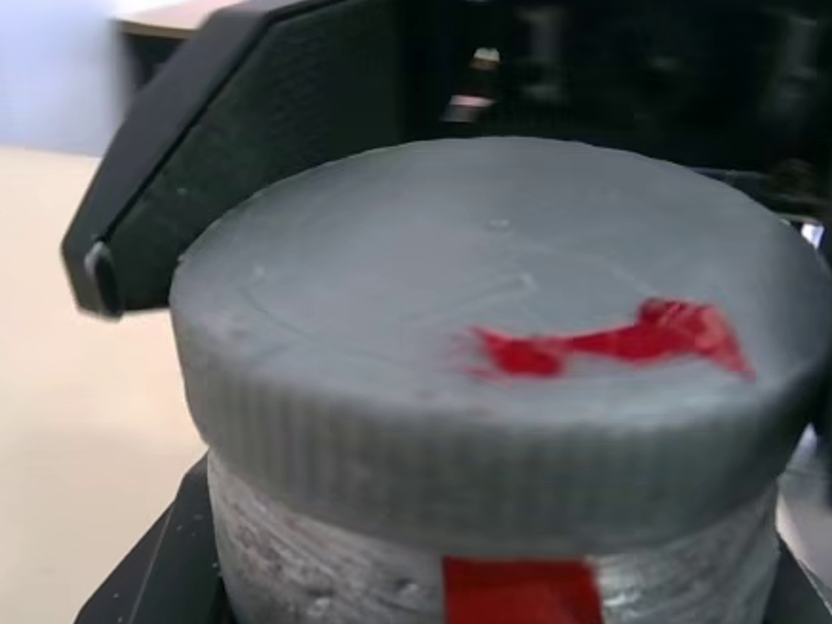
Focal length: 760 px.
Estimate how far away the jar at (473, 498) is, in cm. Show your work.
Actual size ~ 4.4 cm
Opposite edges: (212, 498), (773, 498)
Apparent size = 773 - 212 = 561 px
Depth = focal length * actual size / apparent size = 760 * 4.4 / 561 = 6.0 cm
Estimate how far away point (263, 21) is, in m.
0.072
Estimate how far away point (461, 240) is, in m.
0.061
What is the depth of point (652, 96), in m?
0.102
